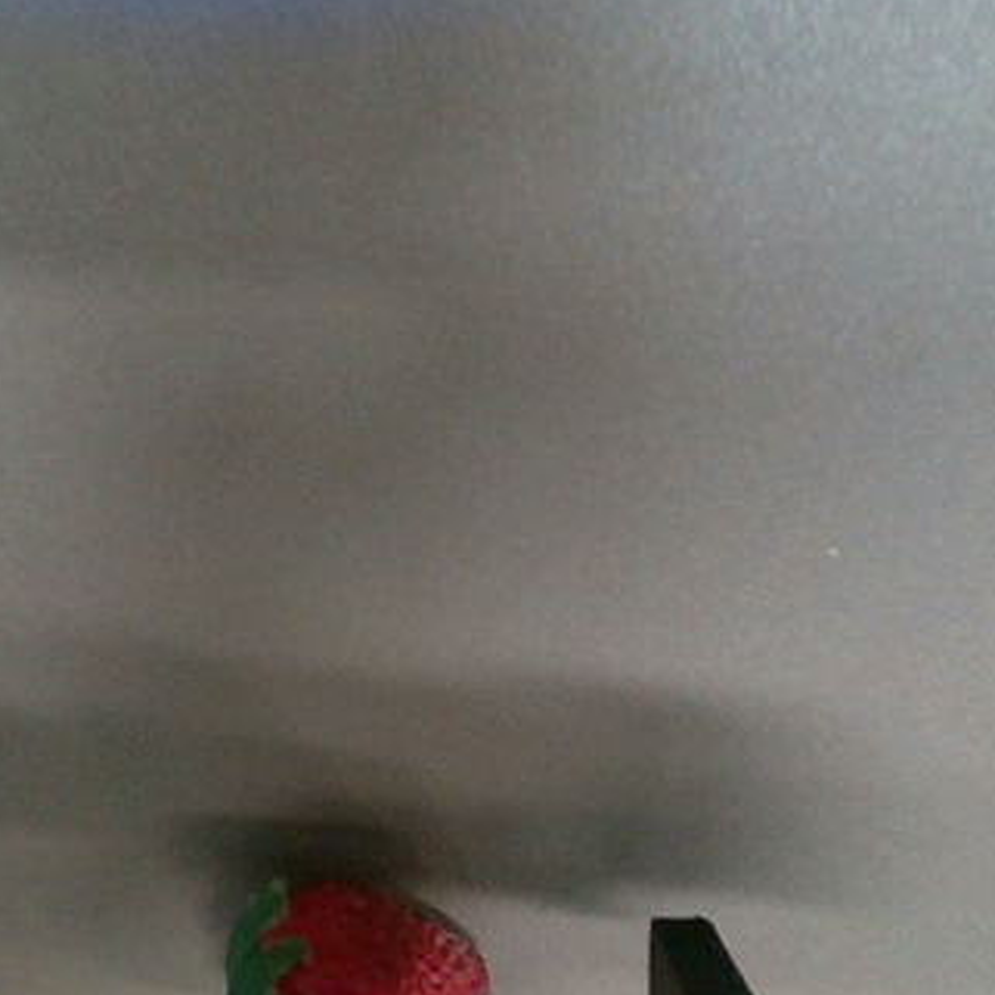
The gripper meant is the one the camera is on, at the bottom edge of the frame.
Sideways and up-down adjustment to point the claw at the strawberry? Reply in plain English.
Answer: Relative to where the gripper currently aims, the strawberry lies 0.7 centimetres right and 0.1 centimetres down.
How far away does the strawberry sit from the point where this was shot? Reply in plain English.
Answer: The distance from the camera to the strawberry is 15.7 centimetres.
